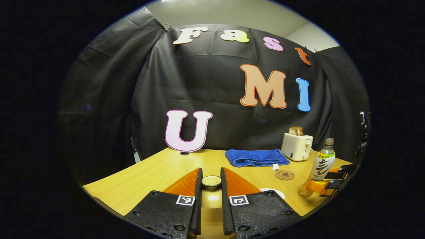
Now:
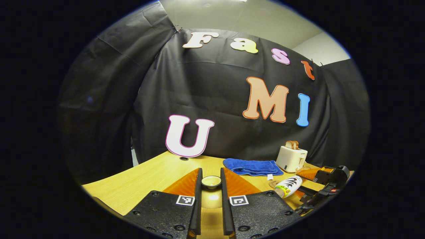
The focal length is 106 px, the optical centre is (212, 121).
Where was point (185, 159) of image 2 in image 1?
[185, 153]
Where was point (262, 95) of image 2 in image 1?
[258, 82]
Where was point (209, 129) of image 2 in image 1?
[207, 121]
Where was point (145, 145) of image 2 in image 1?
[146, 144]
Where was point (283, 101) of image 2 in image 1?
[281, 86]
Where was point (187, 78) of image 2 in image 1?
[180, 73]
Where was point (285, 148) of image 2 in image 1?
[289, 135]
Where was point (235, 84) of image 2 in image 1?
[229, 73]
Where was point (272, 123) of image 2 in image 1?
[272, 110]
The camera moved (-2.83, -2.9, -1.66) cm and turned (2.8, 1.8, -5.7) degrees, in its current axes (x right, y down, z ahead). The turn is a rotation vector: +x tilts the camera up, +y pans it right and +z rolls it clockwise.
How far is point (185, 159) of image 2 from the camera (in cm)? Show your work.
Match in image 1: (185, 153)
Lens distortion: too large to triangulate
Estimated depth ≈ 55.1 cm
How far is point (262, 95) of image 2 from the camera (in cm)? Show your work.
Match in image 1: (258, 82)
Lens distortion: too large to triangulate
Estimated depth ≈ 62.1 cm
